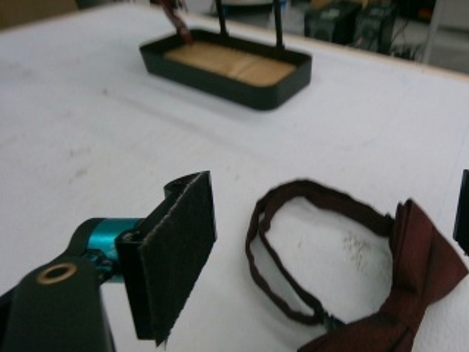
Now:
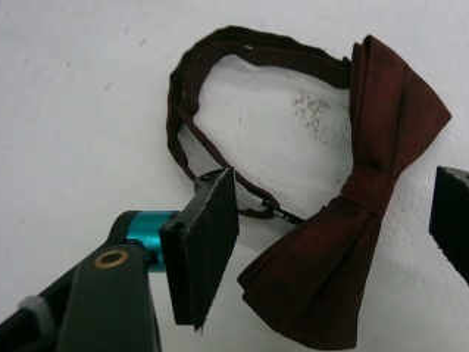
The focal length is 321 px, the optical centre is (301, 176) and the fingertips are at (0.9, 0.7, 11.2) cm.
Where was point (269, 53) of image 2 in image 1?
[331, 201]
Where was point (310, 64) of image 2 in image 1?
[361, 213]
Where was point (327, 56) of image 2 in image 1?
[373, 211]
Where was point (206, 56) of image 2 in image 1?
[285, 194]
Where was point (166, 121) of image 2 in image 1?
[247, 230]
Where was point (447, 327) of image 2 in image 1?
out of view
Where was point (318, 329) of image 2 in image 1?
out of view
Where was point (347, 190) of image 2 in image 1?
[386, 307]
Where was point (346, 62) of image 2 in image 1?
[388, 217]
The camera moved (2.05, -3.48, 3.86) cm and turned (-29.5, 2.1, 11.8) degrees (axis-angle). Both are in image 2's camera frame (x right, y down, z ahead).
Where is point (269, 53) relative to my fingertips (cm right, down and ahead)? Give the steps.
Match in image 1: (331, 201)
Lens distortion: small
With the camera's turn undone = (331, 201) rotated by (29.5, -2.1, -11.8) degrees = (308, 21)
Parallax in x = 308 - 269 = 39 px
Pixels from centre = 308 - 301 = 7 px
Depth = (focal length × move right - pixels from centre × move ahead) / parallax = (321 × 2.05 - 7 × 3.86) / 39 = (658.05 - 27.02) / 39 = 631.03 / 39 = 16.2 cm
Right of the camera = (x - centre x) × depth / focal length = (269 - 301) × 16.2 / 321 = -1.6 cm
Down from the camera = (y - centre y) × depth / focal length = (53 - 176) × 16.2 / 321 = -6.2 cm
From the fingertips = (right, down, depth) - fingertips = (-1.6, -6.2, 16.2) - (0.9, 0.7, 11.2) = (-2.5, -6.9, 5.0) cm
Between the fingers? no
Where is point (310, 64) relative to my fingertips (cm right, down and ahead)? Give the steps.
Match in image 1: (361, 213)
Lens distortion: small
With the camera's turn undone = (361, 213) rotated by (29.5, -2.1, -11.8) degrees = (342, 28)
Parallax in y = 28 - 64 = -36 px
Pixels from centre = 28 - 176 = -148 px
Depth = (focal length × move down - pixels from centre × move ahead) / parallax = (321 × (-3.48) - (-148) × 3.86) / (-36) = (-1117.08 - (-571.28)) / (-36) = -545.8 / (-36) = 15.2 cm
Right of the camera = (x - centre x) × depth / focal length = (310 - 301) × 15.2 / 321 = 0.4 cm
Down from the camera = (y - centre y) × depth / focal length = (64 - 176) × 15.2 / 321 = -5.3 cm
From the fingertips = (right, down, depth) - fingertips = (0.4, -5.3, 15.2) - (0.9, 0.7, 11.2) = (-0.5, -6.0, 4.0) cm
Between the fingers? no
